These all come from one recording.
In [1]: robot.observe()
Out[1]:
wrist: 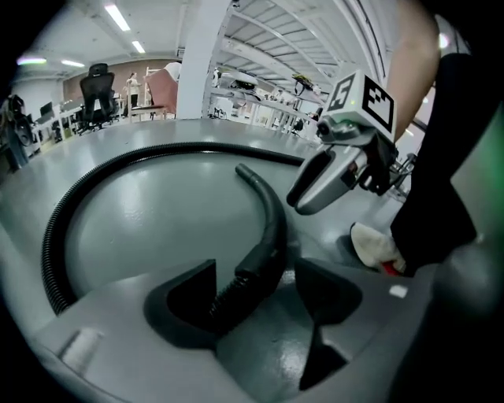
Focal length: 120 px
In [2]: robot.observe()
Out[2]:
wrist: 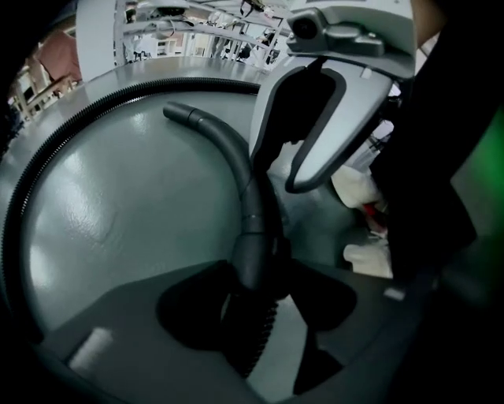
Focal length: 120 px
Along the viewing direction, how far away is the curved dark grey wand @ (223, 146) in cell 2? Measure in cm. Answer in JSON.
{"estimate_cm": 12.9}
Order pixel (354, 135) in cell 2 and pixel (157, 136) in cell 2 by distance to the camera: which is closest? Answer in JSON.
{"estimate": "pixel (354, 135) in cell 2"}
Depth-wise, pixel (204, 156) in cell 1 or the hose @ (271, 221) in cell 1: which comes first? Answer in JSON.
{"estimate": "hose @ (271, 221) in cell 1"}
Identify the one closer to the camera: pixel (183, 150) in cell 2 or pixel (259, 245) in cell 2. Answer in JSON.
{"estimate": "pixel (259, 245) in cell 2"}
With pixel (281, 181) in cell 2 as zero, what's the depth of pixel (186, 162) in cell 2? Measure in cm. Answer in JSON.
{"estimate_cm": -4.2}
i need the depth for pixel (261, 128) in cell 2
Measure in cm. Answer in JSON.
{"estimate_cm": 8.9}
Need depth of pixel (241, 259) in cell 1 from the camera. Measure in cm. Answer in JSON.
{"estimate_cm": 16.4}
